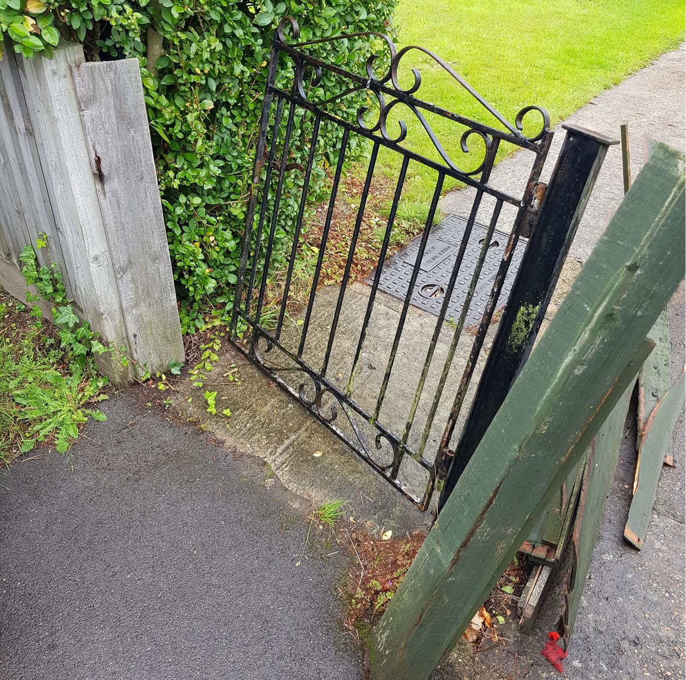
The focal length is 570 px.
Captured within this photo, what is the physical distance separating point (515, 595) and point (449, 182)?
12.1ft

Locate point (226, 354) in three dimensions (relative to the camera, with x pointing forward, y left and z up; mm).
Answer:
(3264, 669, -86)

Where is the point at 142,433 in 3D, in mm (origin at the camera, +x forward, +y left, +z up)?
(2816, 996, -464)

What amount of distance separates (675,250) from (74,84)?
2.10m

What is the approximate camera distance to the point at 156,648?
2070mm

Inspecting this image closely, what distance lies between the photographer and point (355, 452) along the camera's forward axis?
2.76 metres

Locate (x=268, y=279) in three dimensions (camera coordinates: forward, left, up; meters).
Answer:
(3.70, 0.49, 0.39)

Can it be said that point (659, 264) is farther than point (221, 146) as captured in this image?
No

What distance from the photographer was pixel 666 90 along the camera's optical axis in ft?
24.1

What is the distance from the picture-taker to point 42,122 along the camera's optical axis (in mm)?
2217

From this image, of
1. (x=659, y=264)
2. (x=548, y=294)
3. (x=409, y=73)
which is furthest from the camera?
(x=409, y=73)

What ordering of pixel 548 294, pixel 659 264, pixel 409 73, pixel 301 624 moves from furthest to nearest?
1. pixel 409 73
2. pixel 301 624
3. pixel 548 294
4. pixel 659 264

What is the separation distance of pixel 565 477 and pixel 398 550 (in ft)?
3.92

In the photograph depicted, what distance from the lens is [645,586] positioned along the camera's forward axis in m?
2.49

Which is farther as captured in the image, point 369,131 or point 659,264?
point 369,131

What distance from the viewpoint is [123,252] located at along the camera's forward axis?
259 cm

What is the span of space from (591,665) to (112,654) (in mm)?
1776

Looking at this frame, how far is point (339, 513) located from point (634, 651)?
1.28 m

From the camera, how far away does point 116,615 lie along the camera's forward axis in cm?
215

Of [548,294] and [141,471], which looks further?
[141,471]

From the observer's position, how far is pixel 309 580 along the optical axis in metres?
2.31

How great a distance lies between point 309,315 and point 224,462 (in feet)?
2.68

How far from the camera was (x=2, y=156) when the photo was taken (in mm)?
2648
